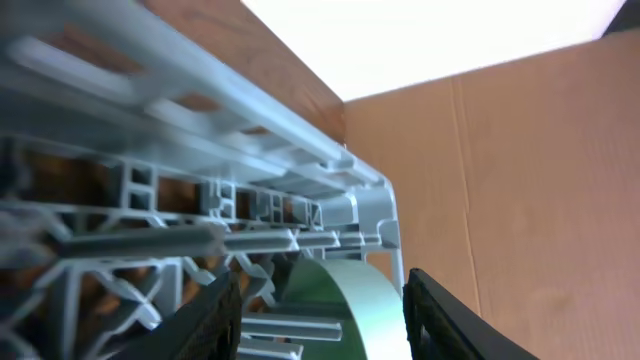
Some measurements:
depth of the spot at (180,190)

20.2 cm, roughly.

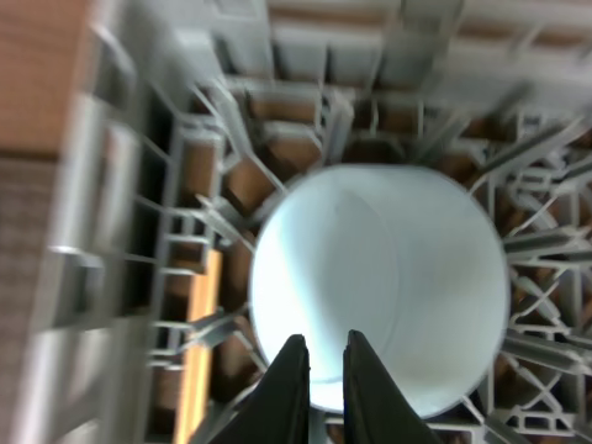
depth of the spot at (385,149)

25.9 cm, roughly.

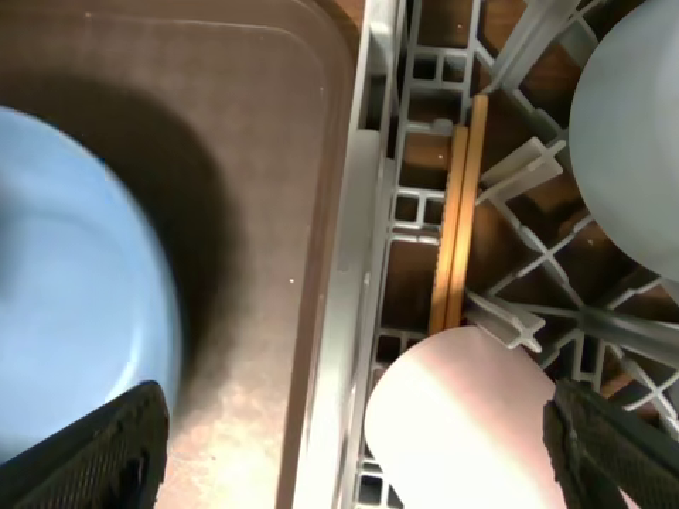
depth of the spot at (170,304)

22.0 cm, roughly.

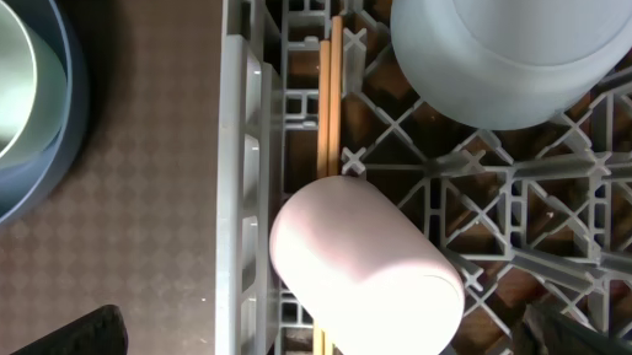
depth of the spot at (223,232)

17.3 cm, roughly.

